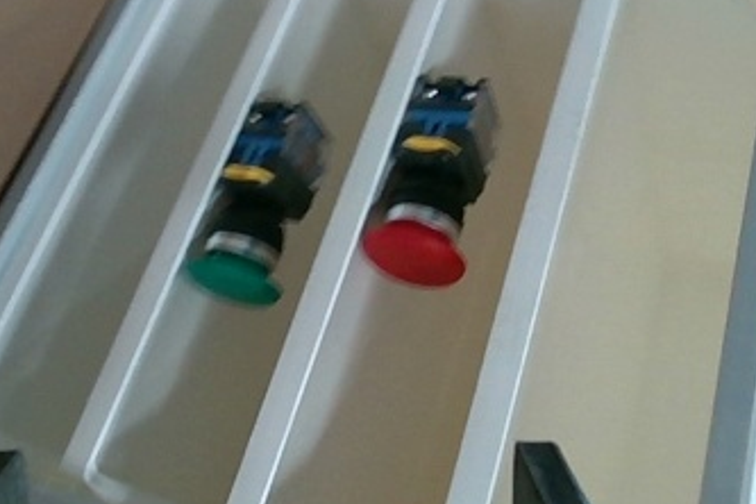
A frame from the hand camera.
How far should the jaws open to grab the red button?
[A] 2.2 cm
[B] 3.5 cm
[B] 3.5 cm
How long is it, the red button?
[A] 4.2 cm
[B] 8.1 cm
[B] 8.1 cm
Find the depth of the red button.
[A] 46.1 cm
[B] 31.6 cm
[B] 31.6 cm
